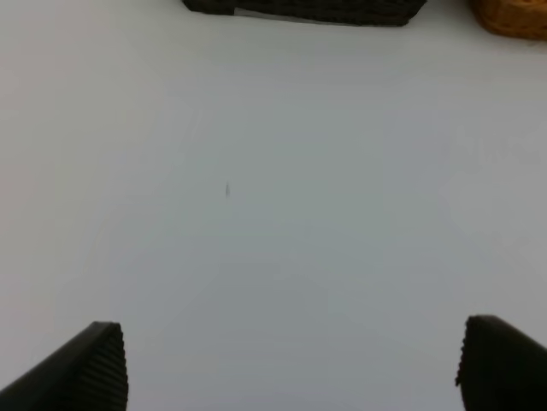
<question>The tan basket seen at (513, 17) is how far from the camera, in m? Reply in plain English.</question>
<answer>The camera sees the tan basket seen at (513, 17) at a depth of 0.519 m.</answer>
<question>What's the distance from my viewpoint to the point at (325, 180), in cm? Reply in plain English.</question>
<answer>From the viewpoint of this photo, the point at (325, 180) is 42.7 cm away.</answer>
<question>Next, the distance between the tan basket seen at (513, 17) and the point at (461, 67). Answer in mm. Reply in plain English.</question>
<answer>The actual distance between the tan basket seen at (513, 17) and the point at (461, 67) is close to 70 mm.</answer>
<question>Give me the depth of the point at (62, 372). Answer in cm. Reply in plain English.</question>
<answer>The distance between the lens and the point at (62, 372) is 9.5 cm.</answer>
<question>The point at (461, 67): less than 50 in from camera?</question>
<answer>Yep</answer>
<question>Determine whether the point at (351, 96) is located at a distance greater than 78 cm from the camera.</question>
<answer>Nope</answer>
